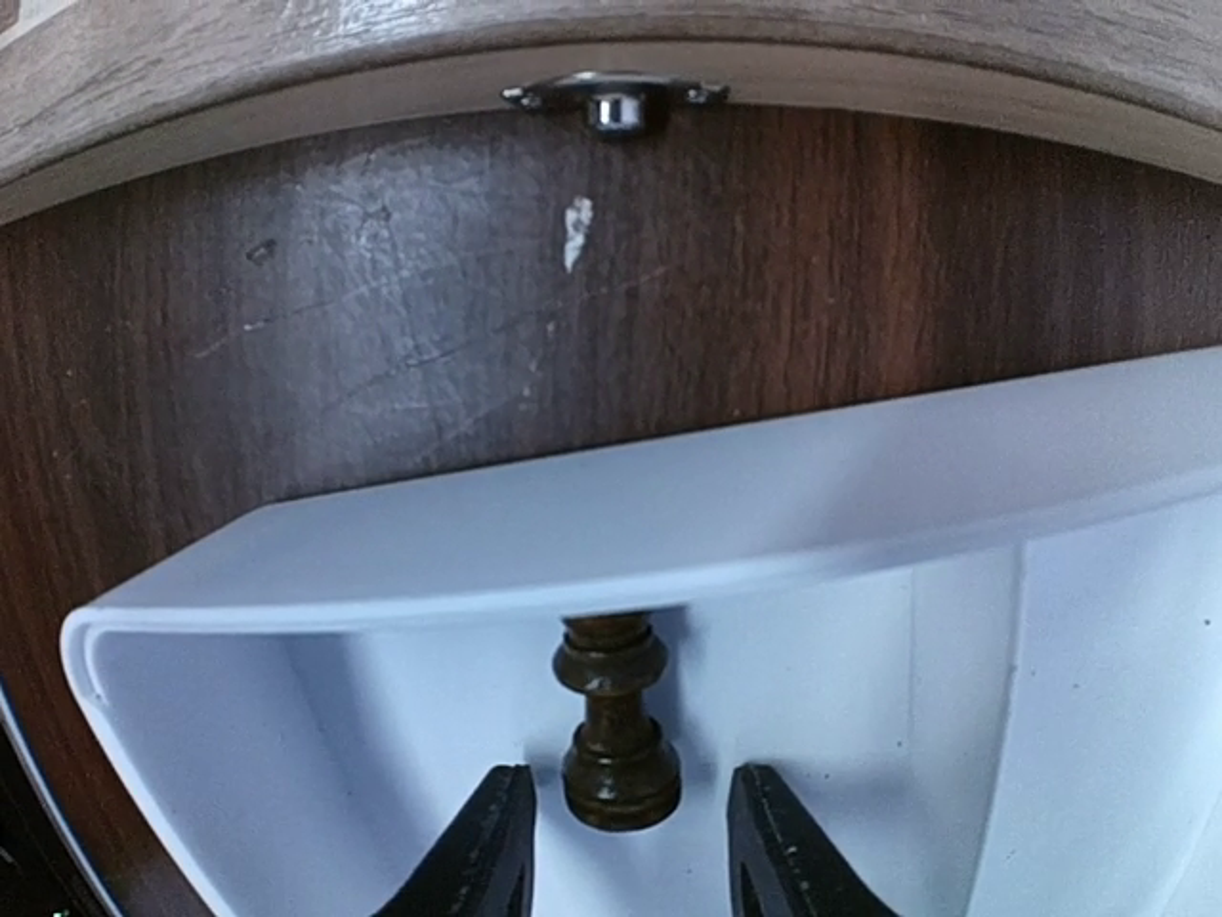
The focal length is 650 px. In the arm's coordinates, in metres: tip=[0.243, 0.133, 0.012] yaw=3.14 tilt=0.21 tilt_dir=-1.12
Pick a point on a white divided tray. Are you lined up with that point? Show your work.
White divided tray: at (940, 606)
Going straight down, the gripper lands at: (631, 801)
Gap right in the image ≈ 0.044 m
Gap up in the image ≈ 0.034 m
Image right, in the arm's axes = (cos(yaw), sin(yaw)) = (cos(3.14), sin(3.14)) = (-1.000, 0.002)
Image up, in the arm's axes = (-sin(yaw), cos(yaw)) = (-0.002, -1.000)
Move = gap right × image right + gap up × image up = 0.044 × (-1.000, 0.002) + 0.034 × (-0.002, -1.000) = (-0.044, -0.034) m
New position = tip + move = (0.243, 0.133) + (-0.044, -0.034) = (0.199, 0.099) m
Length of the move = √((-0.044)² + (-0.034)²) = 0.056 m
Lined up (within 0.02 m)? 0.056 ≥ 0.02, so no
